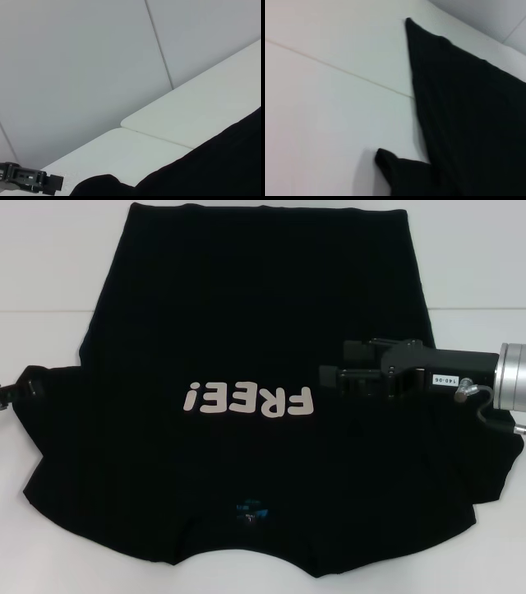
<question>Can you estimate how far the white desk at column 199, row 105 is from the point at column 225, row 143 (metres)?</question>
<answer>Estimated: 0.186 m.</answer>
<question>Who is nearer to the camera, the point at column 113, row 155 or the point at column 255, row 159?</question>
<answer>Should be the point at column 255, row 159.</answer>
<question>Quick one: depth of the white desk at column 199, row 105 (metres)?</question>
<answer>0.790 m or so.</answer>
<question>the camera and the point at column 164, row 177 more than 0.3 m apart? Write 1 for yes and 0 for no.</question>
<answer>1</answer>
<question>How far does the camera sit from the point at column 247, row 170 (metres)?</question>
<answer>About 0.531 m.</answer>
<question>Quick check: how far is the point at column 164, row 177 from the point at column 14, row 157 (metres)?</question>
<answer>approx 0.365 m</answer>
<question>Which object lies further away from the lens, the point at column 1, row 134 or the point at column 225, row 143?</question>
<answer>The point at column 1, row 134.</answer>
